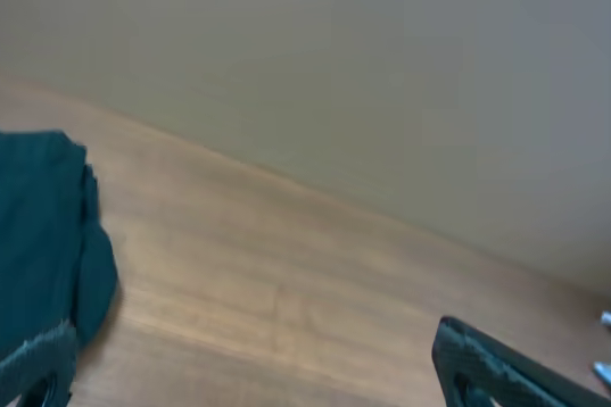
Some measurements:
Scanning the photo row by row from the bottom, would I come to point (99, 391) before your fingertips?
Yes.
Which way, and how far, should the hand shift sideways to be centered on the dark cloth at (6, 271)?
The left/right displacement of the dark cloth at (6, 271) relative to the tool tip is 17.1 centimetres left.
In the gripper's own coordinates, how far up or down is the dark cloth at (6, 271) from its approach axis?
For the arm to point straight at the dark cloth at (6, 271), its up/down shift in the gripper frame is 7.7 centimetres down.
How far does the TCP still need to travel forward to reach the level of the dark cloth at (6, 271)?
The along-axis distance from the fingertips to the dark cloth at (6, 271) works out to 13.2 centimetres.
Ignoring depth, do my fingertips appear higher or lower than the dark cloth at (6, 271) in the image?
The fingertips are lower in the image.
